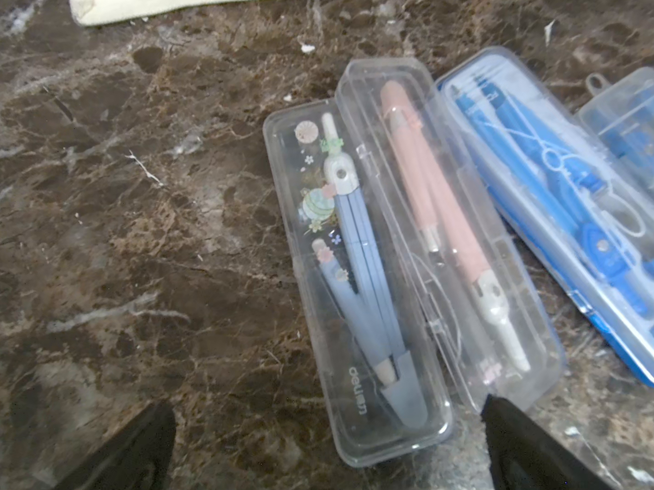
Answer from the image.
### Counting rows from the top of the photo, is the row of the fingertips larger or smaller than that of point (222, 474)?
Smaller.

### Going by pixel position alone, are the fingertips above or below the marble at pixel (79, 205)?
Below.

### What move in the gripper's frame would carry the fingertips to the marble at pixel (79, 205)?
12 centimetres to the left, then 4 centimetres up, then 7 centimetres forward.

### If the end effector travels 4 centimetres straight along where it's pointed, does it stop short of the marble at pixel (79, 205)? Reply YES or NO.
YES.

